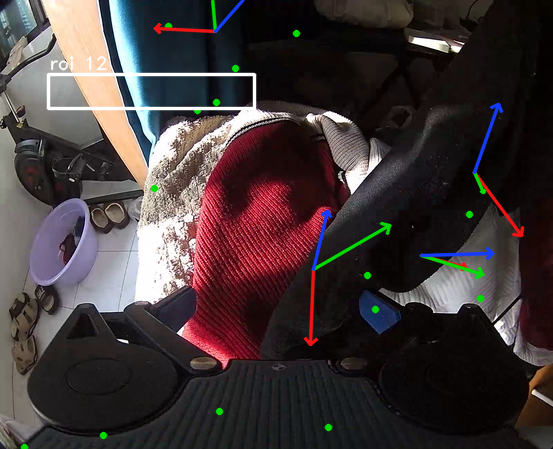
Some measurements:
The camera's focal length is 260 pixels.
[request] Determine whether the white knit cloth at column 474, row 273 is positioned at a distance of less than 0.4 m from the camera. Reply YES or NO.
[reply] YES
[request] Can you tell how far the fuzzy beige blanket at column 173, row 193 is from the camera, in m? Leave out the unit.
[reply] 0.315
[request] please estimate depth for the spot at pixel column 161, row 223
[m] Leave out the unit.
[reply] 0.283
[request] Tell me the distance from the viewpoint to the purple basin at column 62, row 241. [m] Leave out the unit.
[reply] 1.005
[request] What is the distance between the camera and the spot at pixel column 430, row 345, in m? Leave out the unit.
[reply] 0.061
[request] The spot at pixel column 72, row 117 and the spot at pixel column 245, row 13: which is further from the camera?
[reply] spot at pixel column 72, row 117
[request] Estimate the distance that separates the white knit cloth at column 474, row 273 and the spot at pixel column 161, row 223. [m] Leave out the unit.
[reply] 0.342
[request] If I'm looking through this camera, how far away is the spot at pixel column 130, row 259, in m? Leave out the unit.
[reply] 0.965
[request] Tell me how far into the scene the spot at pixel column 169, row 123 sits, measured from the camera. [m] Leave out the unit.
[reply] 0.383
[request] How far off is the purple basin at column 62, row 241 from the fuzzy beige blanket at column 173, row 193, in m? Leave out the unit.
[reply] 1.215
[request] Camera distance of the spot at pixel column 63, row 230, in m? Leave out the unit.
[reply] 0.999
